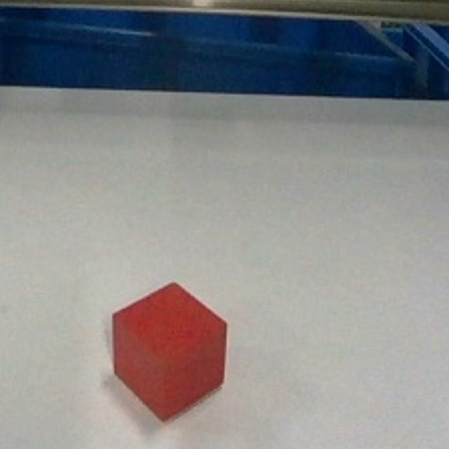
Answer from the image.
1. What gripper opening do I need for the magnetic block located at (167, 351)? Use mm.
52 mm
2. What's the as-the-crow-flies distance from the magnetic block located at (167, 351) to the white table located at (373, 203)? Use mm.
205 mm
